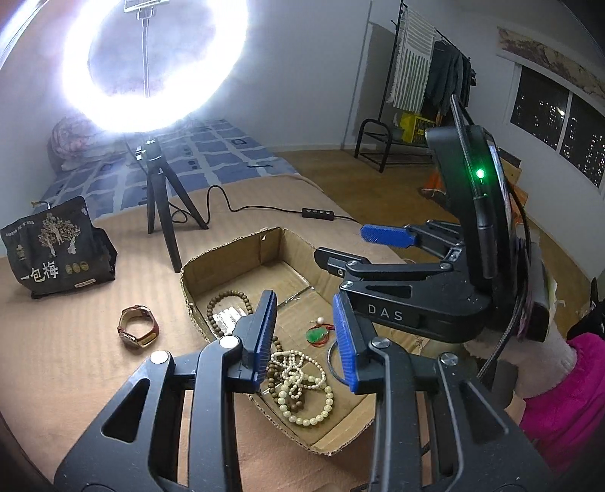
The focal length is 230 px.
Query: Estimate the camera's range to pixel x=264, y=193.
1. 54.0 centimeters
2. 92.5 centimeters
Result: 1. 54.0 centimeters
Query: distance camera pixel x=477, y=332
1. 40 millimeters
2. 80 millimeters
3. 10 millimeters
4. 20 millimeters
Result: 2. 80 millimeters
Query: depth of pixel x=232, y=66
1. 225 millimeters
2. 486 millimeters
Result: 1. 225 millimeters
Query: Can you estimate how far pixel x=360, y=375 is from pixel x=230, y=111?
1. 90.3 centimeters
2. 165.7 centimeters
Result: 2. 165.7 centimeters
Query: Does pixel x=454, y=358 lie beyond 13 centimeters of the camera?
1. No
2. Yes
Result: 1. No
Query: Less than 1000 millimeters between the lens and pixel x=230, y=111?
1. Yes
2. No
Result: 2. No
